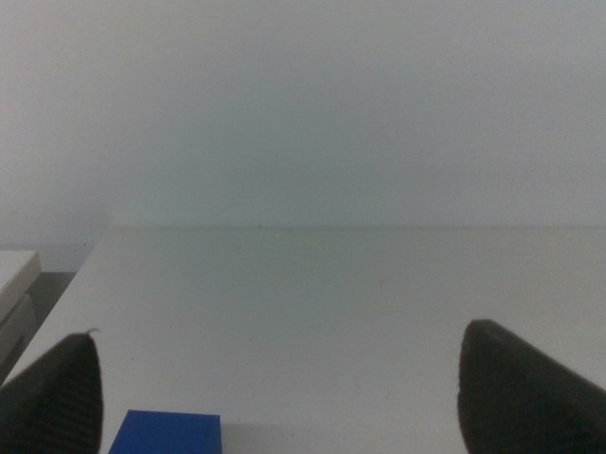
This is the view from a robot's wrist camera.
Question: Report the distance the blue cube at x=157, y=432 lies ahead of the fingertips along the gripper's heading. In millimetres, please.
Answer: 142

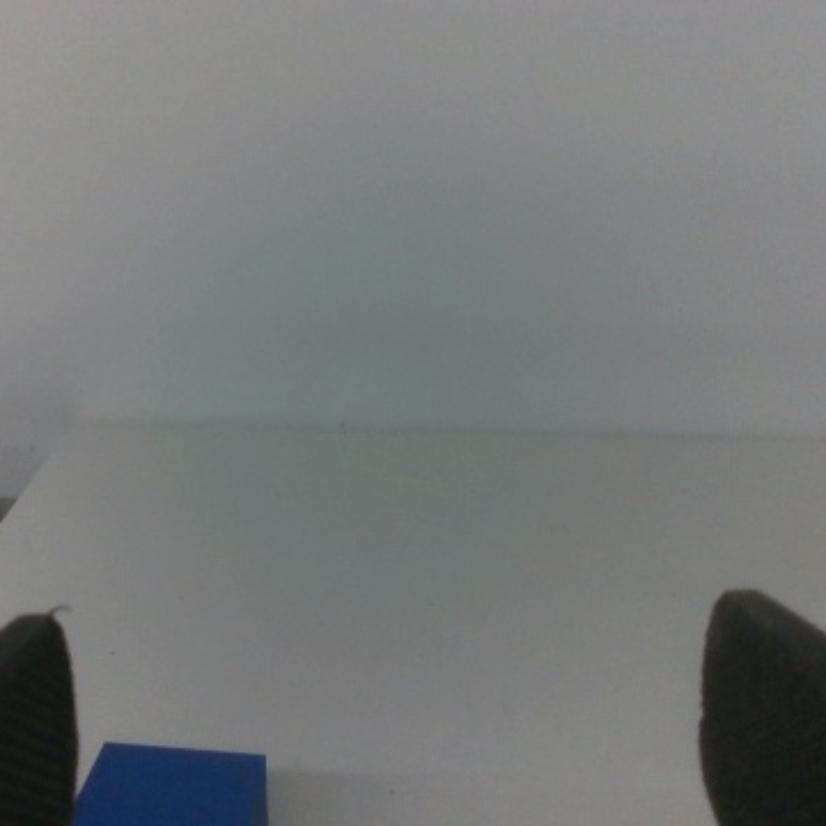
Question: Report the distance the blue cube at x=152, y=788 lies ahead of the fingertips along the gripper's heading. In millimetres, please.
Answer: 141

